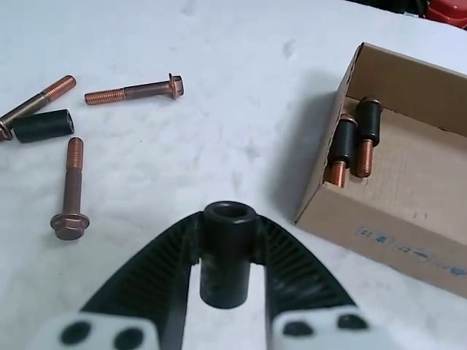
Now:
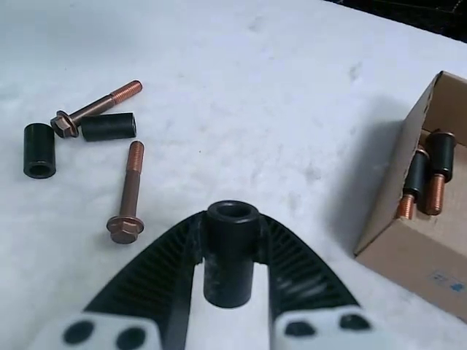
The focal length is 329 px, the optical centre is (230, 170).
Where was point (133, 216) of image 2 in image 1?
[77, 213]
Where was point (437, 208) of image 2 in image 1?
[367, 171]
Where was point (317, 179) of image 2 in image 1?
[258, 155]
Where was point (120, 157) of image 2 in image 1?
[59, 156]
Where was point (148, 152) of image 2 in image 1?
[88, 147]
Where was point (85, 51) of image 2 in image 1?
[13, 50]
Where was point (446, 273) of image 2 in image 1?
[371, 228]
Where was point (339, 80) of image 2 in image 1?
[274, 58]
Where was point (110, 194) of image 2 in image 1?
[51, 193]
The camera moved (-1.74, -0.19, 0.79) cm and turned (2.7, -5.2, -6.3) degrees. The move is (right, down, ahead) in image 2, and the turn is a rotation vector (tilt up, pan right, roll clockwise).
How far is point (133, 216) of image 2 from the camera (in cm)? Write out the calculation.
Match in image 1: (77, 213)
Lens distortion: small
Without the rotation = (77, 213) rotated by (-2.7, 5.2, 6.3) degrees = (107, 212)
Disparity in x = 107 - 133 = -26 px
Pixels from centre = 107 - 230 = -123 px
Depth = (focal length * move right - pixels from centre * move ahead) / disparity = (329 * (-1.74) - (-123) * 0.79) / (-26) = (-572.46 - (-97.17)) / (-26) = -475.29 / (-26) = 18.3 cm
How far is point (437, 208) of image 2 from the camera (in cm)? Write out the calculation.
Match in image 1: (367, 171)
Lens distortion: small
Without the rotation = (367, 171) rotated by (-2.7, 5.2, 6.3) degrees = (402, 204)
Disparity in x = 402 - 437 = -35 px
Pixels from centre = 402 - 230 = 172 px
Depth = (focal length * move right - pixels from centre * move ahead) / disparity = (329 * (-1.74) - 172 * 0.79) / (-35) = (-572.46 - 135.88) / (-35) = -708.34 / (-35) = 20.2 cm
